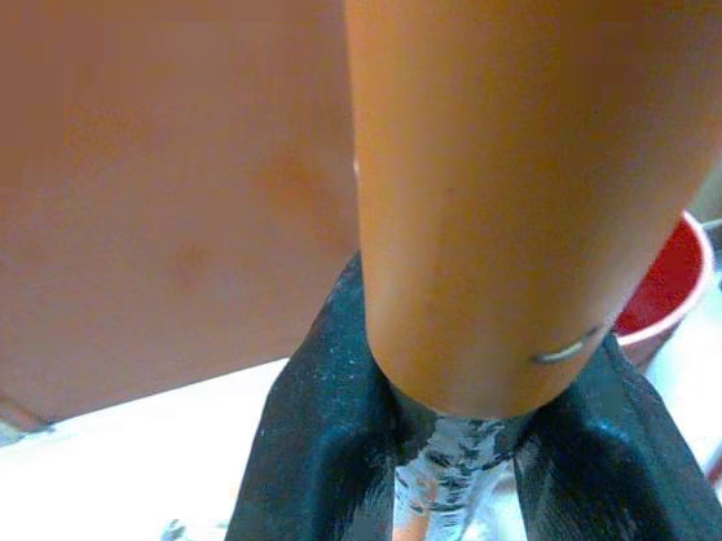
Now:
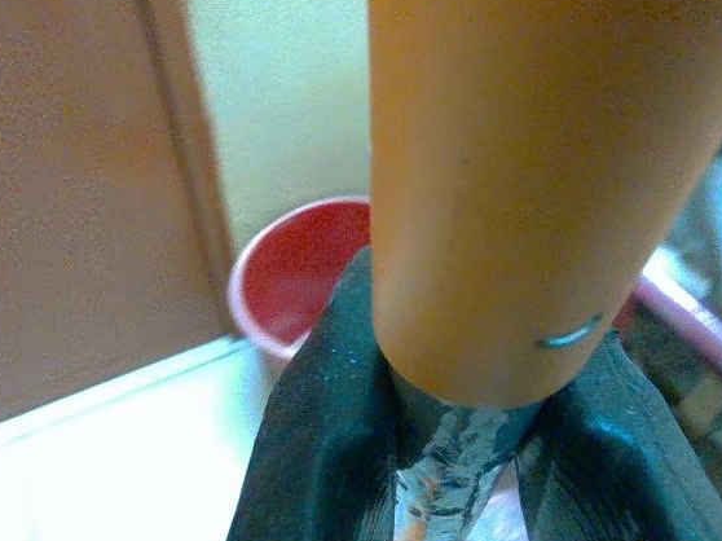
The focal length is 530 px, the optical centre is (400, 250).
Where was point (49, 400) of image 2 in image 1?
hidden
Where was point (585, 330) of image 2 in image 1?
on the gripper
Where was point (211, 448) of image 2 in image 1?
hidden
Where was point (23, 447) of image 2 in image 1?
hidden
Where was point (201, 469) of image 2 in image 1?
hidden
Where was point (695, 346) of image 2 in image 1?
out of view
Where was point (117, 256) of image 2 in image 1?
hidden
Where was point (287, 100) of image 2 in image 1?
hidden
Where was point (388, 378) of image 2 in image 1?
on the gripper
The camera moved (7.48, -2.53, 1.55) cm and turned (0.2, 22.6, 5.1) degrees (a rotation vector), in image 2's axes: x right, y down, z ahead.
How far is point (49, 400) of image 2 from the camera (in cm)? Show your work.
Same point in image 1: hidden, so can't triangulate
Depth ≈ 81.8 cm
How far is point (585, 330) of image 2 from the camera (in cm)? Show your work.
Same point in image 1: it moves with the camera, so can't triangulate
Depth ≈ 5.9 cm
